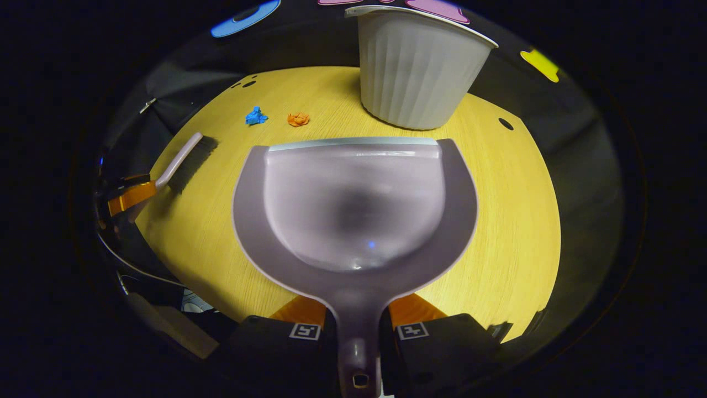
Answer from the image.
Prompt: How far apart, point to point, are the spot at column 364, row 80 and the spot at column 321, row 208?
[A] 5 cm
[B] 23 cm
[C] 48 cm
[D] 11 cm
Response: [B] 23 cm

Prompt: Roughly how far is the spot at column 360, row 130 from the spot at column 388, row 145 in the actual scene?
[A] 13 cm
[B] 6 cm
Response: [A] 13 cm

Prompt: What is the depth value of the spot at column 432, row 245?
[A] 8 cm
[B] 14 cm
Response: [B] 14 cm

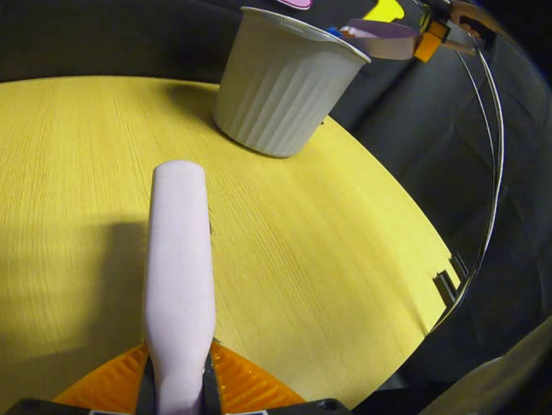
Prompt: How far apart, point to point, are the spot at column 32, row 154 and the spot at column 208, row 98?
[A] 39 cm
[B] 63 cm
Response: [A] 39 cm

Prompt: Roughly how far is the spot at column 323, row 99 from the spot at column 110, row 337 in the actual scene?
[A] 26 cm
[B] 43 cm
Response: [B] 43 cm

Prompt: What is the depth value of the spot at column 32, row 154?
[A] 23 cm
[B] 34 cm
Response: [A] 23 cm

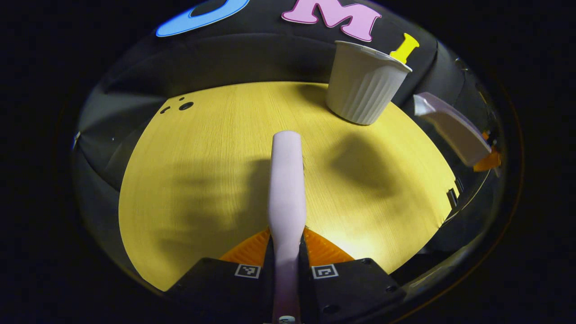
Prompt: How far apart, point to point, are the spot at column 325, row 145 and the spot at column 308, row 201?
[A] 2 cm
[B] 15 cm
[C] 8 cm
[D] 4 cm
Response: [B] 15 cm

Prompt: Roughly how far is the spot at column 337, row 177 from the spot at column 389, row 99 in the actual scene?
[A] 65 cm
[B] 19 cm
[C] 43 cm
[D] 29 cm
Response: [D] 29 cm

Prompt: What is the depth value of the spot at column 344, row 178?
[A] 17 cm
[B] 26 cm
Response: [B] 26 cm

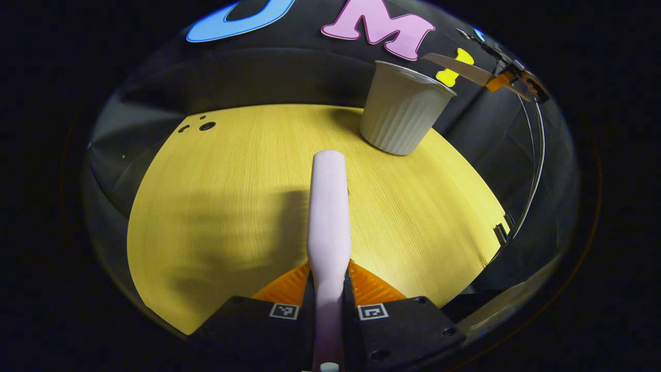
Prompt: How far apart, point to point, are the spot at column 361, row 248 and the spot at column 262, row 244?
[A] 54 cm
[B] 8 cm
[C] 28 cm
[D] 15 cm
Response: [D] 15 cm

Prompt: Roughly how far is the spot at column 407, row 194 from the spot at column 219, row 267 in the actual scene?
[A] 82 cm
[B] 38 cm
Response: [B] 38 cm

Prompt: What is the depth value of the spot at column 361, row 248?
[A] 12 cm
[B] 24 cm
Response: [B] 24 cm

